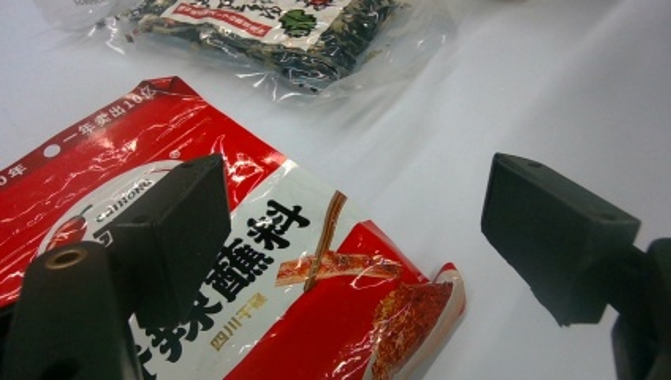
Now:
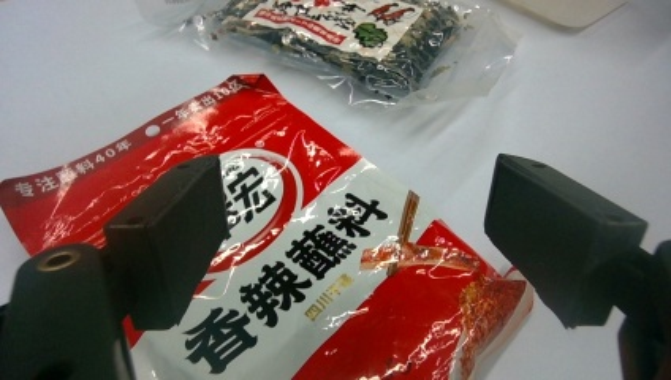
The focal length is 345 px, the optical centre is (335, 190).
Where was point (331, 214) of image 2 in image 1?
[251, 225]
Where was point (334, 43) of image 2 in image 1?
[258, 35]
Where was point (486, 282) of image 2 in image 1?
[406, 290]
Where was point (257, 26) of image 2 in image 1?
[175, 23]
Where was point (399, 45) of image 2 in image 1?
[329, 31]
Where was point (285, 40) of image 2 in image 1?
[203, 36]
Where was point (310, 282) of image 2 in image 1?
[221, 306]
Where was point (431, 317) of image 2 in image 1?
[344, 337]
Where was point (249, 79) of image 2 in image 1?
[160, 84]
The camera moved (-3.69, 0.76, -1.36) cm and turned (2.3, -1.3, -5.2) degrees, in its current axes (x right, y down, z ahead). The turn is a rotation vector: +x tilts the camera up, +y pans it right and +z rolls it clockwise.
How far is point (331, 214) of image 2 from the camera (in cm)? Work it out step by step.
In image 1: (251, 225)
Lens distortion: small
Without the rotation = (251, 225) rotated by (-2.3, 1.3, 5.2) degrees = (255, 231)
Parallax in x = 255 - 331 = -76 px
Pixels from centre = 255 - 335 = -80 px
Depth = (focal length × move right - pixels from centre × move ahead) / parallax = (345 × (-3.69) - (-80) × (-1.36)) / (-76) = (-1273.05 - 108.8) / (-76) = -1381.85 / (-76) = 18.2 cm
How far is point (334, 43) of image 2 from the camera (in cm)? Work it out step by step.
In image 1: (258, 35)
Lens distortion: small
Without the rotation = (258, 35) rotated by (-2.3, 1.3, 5.2) degrees = (281, 46)
Parallax in x = 281 - 334 = -53 px
Pixels from centre = 281 - 335 = -54 px
Depth = (focal length × move right - pixels from centre × move ahead) / parallax = (345 × (-3.69) - (-54) × (-1.36)) / (-53) = (-1273.05 - 73.44) / (-53) = -1346.49 / (-53) = 25.4 cm
